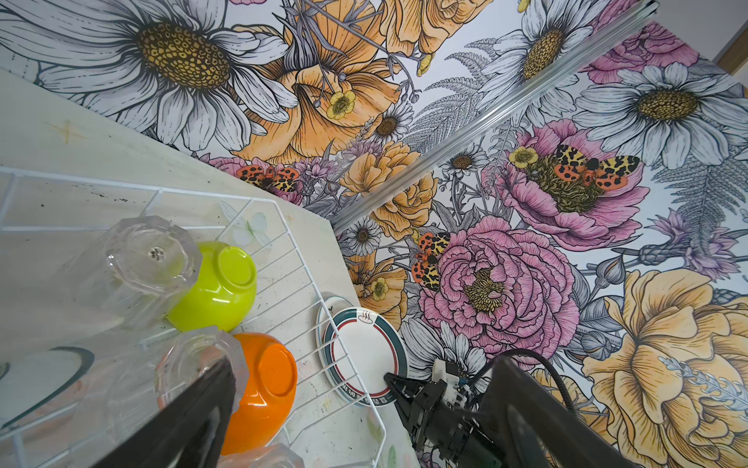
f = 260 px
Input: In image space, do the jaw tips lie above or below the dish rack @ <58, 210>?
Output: below
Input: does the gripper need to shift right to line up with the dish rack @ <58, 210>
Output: no
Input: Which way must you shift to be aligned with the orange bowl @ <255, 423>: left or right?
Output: left
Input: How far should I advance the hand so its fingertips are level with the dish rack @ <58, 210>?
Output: 181 millimetres
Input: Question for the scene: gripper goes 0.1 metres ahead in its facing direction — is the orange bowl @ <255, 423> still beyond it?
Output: no
